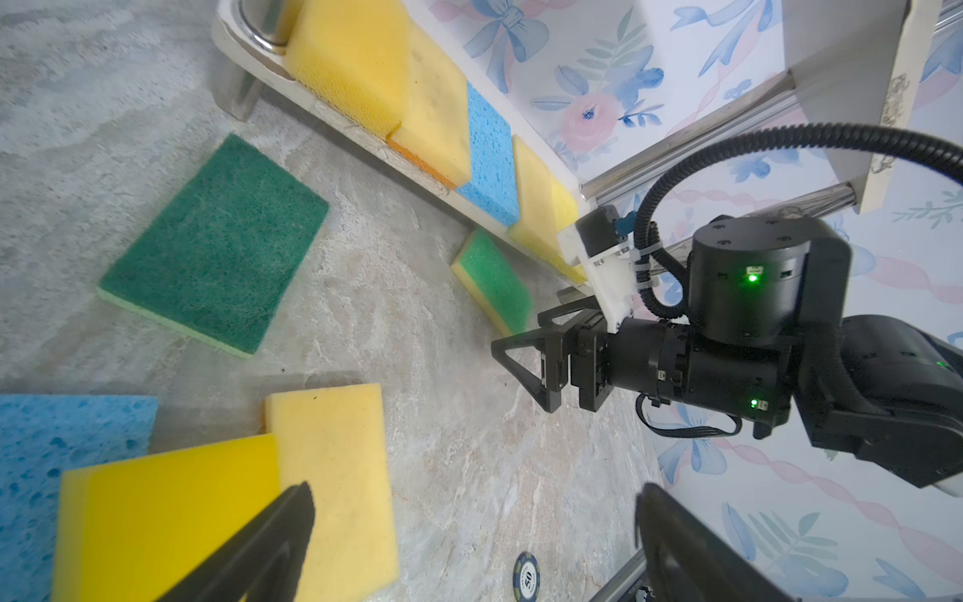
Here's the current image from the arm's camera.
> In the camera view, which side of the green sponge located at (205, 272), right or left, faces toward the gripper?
Right.
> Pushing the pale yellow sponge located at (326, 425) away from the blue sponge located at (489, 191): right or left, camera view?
Left.
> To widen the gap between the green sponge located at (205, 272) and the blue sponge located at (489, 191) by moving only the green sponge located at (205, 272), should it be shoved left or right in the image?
Left.
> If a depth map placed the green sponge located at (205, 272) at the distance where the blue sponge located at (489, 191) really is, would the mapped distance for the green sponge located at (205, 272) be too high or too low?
Too high.
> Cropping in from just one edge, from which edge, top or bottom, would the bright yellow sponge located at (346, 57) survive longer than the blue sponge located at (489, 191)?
Bottom.
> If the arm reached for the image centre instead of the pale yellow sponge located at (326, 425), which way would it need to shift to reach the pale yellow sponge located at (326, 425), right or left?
Left.
